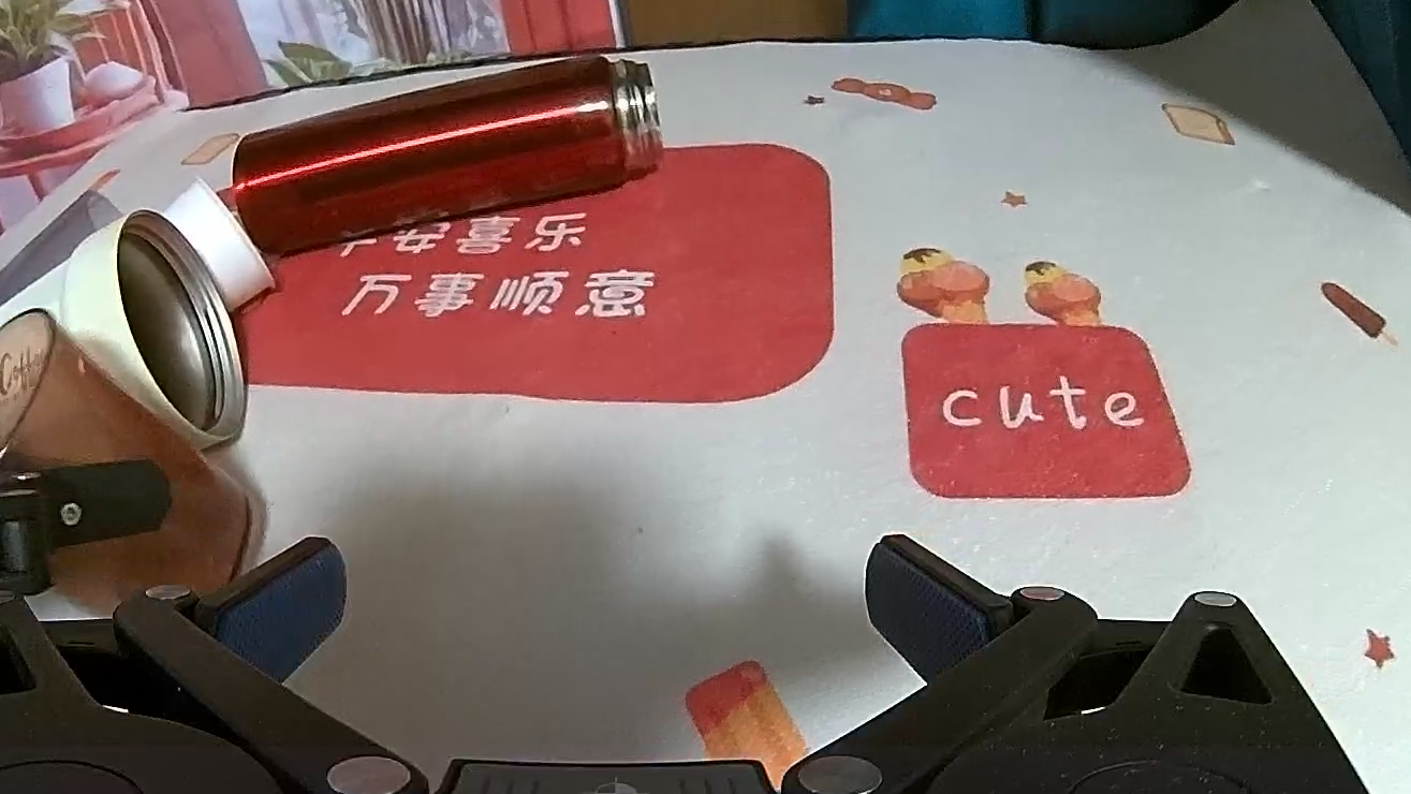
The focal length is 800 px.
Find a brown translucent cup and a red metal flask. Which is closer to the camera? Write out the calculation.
Brown translucent cup: pixel (44, 415), depth: about 17.6 cm
Red metal flask: pixel (533, 134), depth: about 34.1 cm
Depths: 17.6 < 34.1
Answer: brown translucent cup
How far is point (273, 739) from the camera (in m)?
0.06
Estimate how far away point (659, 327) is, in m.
0.29
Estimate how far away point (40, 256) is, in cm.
31.5
